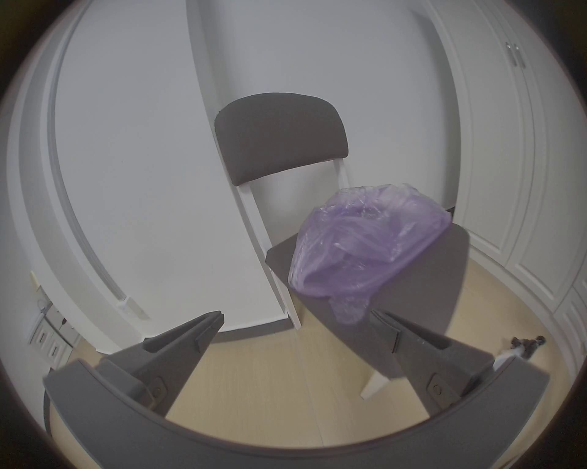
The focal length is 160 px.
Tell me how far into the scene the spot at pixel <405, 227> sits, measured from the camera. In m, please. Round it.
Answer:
~0.25 metres.
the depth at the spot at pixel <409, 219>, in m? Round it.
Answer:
~0.25 metres.
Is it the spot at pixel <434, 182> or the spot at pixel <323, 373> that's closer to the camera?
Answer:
The spot at pixel <323, 373>.
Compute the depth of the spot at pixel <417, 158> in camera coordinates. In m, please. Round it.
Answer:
~0.70 metres.
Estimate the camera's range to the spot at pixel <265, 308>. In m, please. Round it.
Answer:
~0.55 metres.
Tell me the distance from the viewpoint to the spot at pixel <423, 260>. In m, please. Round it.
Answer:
~0.24 metres.
